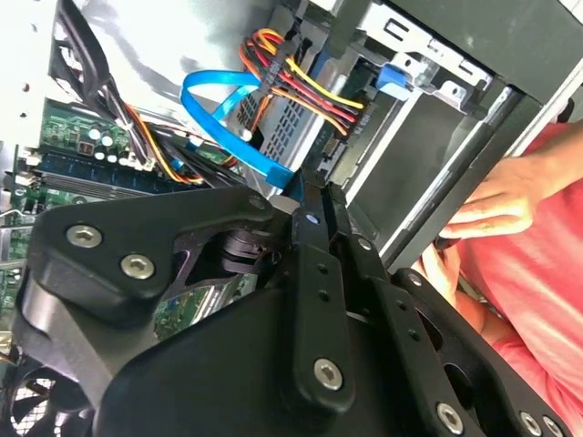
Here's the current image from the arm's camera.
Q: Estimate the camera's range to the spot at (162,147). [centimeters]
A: About 25.6 cm
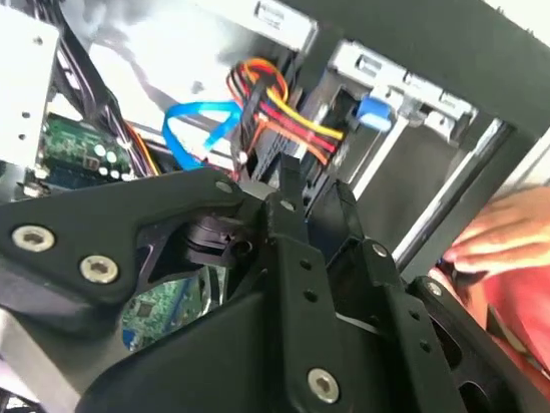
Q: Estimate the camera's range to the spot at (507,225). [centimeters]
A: About 42.3 cm
